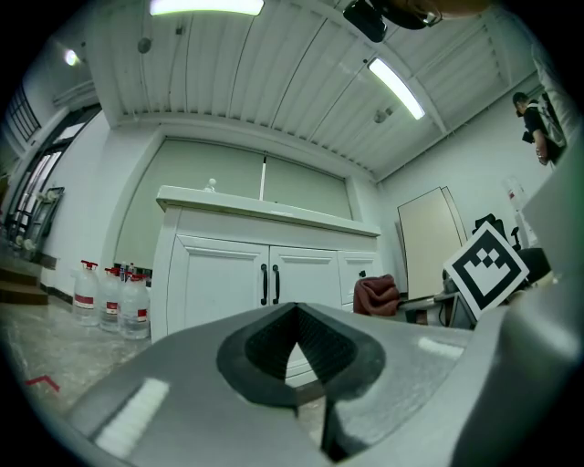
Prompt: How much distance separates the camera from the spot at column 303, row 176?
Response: 233 centimeters

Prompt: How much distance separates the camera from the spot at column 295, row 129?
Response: 200 centimeters

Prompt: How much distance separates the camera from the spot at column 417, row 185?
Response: 207 centimeters

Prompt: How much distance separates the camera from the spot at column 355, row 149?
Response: 232 centimeters

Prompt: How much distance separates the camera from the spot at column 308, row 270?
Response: 49 centimeters

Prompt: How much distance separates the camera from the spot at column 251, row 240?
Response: 43 centimeters

